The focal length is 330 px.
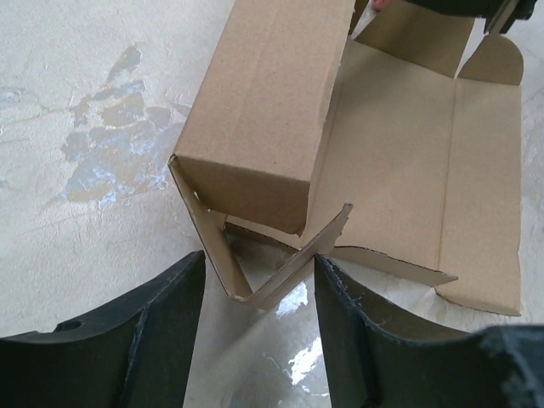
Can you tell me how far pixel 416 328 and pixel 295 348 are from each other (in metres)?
0.12

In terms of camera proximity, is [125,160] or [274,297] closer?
[274,297]

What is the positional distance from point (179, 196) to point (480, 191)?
0.21 meters

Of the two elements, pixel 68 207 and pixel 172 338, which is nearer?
pixel 172 338

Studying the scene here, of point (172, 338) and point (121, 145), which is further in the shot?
point (121, 145)

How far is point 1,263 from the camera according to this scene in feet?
0.55

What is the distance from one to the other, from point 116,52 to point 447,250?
0.26 metres

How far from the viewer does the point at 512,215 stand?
240mm

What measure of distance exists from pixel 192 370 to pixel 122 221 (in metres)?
0.09

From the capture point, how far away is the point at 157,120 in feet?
0.70

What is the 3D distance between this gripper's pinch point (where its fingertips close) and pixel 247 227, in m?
0.04

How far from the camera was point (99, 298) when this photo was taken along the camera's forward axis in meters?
0.17

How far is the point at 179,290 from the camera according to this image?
108 mm

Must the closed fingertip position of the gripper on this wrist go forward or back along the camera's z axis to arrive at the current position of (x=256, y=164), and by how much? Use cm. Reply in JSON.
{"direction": "back", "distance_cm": 4.0}

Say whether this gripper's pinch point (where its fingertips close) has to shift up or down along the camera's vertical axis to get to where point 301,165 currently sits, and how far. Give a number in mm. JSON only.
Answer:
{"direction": "up", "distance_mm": 38}

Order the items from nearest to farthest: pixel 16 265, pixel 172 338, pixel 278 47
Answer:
pixel 172 338
pixel 278 47
pixel 16 265

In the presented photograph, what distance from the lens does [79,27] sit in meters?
0.22

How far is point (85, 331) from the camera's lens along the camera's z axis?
2.68 inches

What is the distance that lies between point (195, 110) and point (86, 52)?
0.16 meters

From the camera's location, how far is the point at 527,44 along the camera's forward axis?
318 mm

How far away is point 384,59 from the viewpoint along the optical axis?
267 mm

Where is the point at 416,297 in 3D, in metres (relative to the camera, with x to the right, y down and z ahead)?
(0.088, 0.057, 0.207)

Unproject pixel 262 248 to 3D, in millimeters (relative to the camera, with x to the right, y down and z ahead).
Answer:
(-9, 25, 198)

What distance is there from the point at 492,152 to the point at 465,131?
2.7 centimetres

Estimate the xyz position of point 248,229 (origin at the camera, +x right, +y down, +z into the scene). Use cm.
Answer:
(-1.6, 1.3, 18.8)

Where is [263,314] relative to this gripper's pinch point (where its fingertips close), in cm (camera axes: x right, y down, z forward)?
(0.1, 3.6, 3.7)

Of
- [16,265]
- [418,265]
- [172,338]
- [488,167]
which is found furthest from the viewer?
[488,167]
